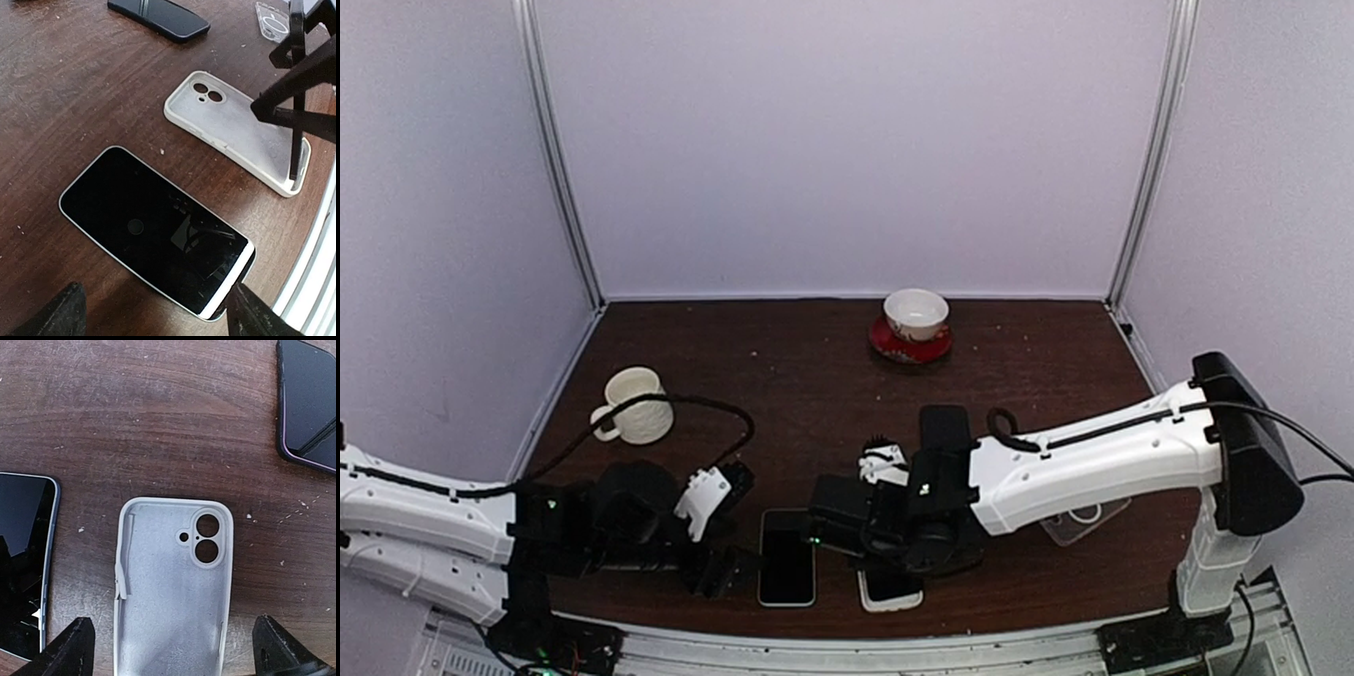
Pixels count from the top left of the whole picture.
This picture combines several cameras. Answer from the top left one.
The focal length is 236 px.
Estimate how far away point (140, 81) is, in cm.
23.2
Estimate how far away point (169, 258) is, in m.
0.16
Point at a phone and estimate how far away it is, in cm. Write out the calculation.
Pixel: (154, 231)
Endpoints: (130, 270), (186, 193)
Apparent size = sqrt((186 - 130)^2 + (270 - 193)^2) = 95 px
Physical size: about 7.1 cm
Depth = focal length * physical size / apparent size = 236 * 7.1 / 95 = 17.6 cm
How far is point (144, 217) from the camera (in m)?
0.17
